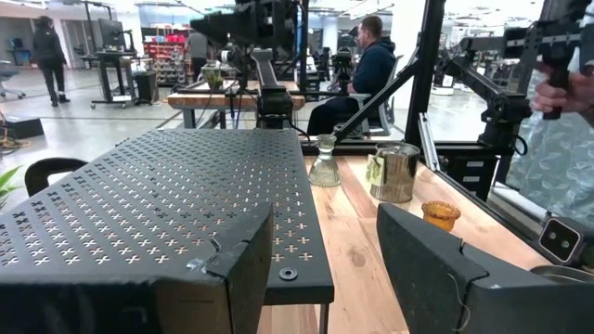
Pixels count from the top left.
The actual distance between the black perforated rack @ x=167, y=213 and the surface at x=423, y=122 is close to 65.2 cm.
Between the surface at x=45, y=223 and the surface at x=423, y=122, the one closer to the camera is the surface at x=45, y=223.
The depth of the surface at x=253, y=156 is 31.1 cm.
